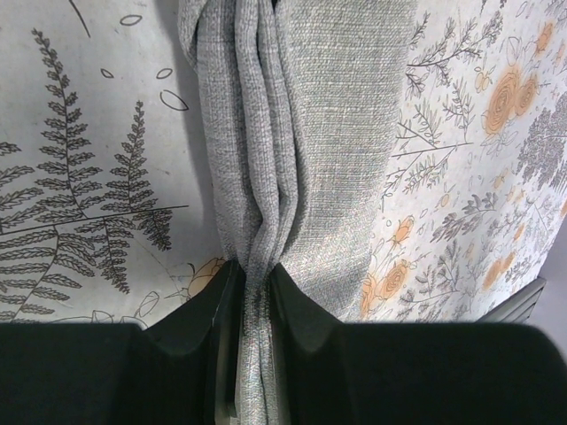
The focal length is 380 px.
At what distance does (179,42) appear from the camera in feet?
0.342

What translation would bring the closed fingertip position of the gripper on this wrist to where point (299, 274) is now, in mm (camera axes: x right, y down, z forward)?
(19, 5, 9)

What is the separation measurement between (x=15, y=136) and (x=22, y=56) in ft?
0.060

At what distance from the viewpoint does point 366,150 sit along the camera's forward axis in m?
0.147

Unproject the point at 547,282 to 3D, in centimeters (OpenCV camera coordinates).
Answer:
(44.5, 11.9, 66.5)

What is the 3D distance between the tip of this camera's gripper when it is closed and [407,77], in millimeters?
114

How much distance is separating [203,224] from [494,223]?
1.031ft

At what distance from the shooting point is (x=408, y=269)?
0.878 ft

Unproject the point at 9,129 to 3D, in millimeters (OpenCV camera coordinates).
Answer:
(-64, -19, 84)

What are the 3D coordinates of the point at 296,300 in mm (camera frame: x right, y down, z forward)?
(3, 23, 99)

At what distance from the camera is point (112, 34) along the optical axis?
9.3 cm

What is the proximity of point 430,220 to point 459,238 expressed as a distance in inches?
2.69

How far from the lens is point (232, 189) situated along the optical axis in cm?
11.6

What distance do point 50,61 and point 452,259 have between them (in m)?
0.309

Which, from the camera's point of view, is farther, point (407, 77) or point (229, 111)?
point (407, 77)

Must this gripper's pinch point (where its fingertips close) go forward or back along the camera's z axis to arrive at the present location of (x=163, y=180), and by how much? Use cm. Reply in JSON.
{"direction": "back", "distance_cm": 3.2}

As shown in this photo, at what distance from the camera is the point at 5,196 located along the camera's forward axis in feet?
0.291

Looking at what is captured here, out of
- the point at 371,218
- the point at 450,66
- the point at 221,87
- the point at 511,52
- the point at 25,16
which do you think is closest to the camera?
the point at 25,16

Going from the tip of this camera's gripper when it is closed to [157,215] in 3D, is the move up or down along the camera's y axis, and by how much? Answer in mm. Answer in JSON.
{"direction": "up", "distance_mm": 19}

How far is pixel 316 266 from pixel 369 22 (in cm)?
9.2

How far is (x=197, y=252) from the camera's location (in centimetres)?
13.6

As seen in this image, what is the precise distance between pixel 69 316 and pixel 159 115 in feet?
0.220

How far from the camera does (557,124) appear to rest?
1.224ft

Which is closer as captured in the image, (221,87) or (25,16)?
(25,16)

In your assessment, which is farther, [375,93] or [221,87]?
[375,93]

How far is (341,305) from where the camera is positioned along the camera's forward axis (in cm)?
17.8

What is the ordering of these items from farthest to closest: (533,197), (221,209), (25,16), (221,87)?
(533,197), (221,209), (221,87), (25,16)
